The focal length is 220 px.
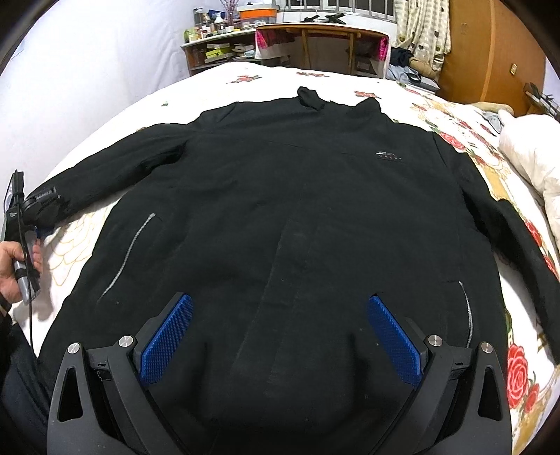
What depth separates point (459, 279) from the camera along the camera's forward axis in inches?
6.17

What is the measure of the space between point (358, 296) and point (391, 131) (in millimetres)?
325

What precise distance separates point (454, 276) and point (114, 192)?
1.639 ft

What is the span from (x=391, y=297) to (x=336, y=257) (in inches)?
2.32

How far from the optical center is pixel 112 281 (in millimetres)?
178

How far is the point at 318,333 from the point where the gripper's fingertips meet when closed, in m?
0.046

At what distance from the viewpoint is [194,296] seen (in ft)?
0.546

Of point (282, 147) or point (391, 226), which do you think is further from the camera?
point (282, 147)

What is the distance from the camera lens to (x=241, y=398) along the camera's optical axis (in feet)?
0.381

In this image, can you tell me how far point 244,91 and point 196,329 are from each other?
2.370 ft

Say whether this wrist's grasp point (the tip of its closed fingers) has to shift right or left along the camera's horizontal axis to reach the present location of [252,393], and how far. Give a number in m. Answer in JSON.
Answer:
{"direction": "left", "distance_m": 0.019}

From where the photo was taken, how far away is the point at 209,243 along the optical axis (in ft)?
0.636

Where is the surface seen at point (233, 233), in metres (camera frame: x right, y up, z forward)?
(-0.042, 0.001, 0.200)

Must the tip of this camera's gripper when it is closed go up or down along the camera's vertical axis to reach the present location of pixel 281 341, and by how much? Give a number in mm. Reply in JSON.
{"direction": "down", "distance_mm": 39}

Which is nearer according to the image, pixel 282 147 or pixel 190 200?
pixel 190 200

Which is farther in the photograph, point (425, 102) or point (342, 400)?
point (425, 102)

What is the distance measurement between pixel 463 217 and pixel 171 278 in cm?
34.9

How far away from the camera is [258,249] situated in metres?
0.188

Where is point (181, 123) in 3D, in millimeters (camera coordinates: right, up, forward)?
(-251, 287, 459)

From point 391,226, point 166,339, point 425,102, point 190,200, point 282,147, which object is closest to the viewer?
point 166,339

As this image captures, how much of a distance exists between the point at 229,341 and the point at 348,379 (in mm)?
90

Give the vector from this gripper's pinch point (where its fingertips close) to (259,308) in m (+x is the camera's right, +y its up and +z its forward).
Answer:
(-0.016, -0.020, 0.028)

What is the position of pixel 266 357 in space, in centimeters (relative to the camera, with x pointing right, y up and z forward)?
(-0.9, -8.6, 13.4)

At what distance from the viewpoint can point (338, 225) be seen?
20.5 centimetres

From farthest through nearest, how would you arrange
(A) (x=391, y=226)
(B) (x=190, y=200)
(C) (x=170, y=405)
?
(B) (x=190, y=200) > (A) (x=391, y=226) > (C) (x=170, y=405)

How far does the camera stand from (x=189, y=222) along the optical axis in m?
0.213

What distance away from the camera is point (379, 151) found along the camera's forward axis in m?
0.289
